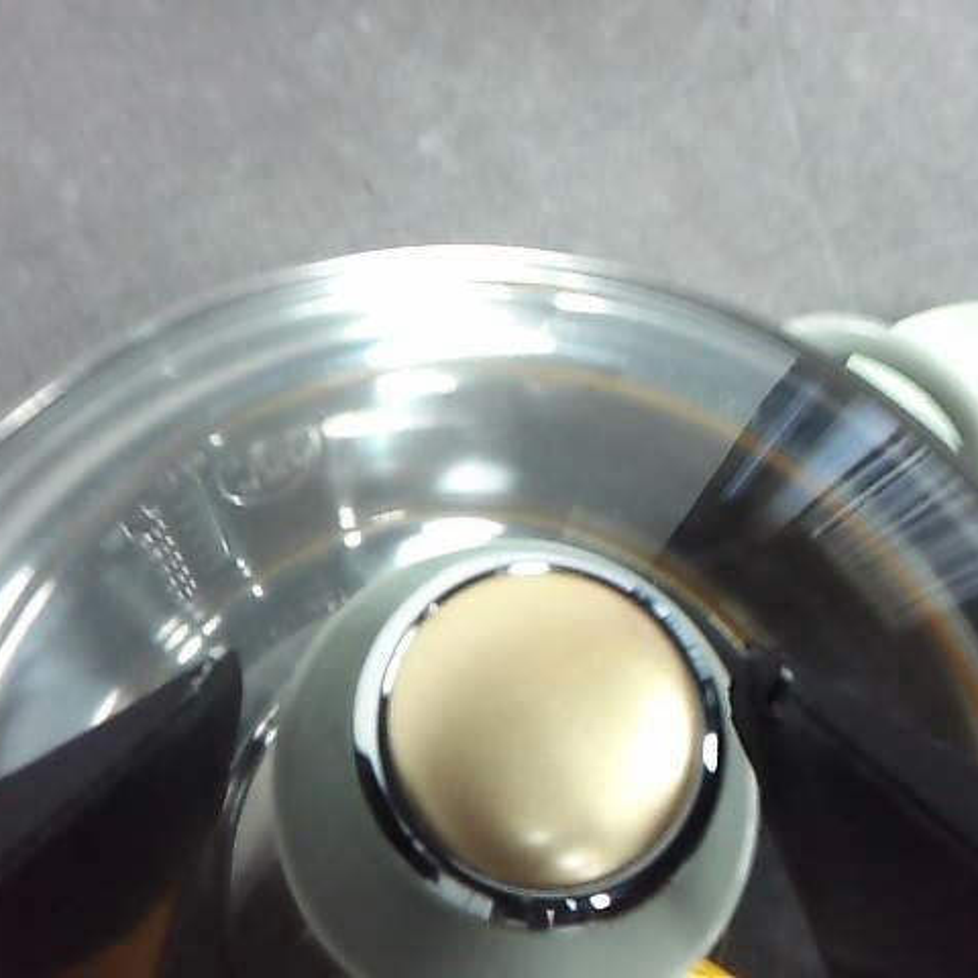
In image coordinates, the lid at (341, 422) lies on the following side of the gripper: left.
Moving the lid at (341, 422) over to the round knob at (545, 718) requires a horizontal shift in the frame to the right.
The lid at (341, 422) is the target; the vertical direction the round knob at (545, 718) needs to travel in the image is up.
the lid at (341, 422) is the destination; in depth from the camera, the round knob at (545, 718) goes farther
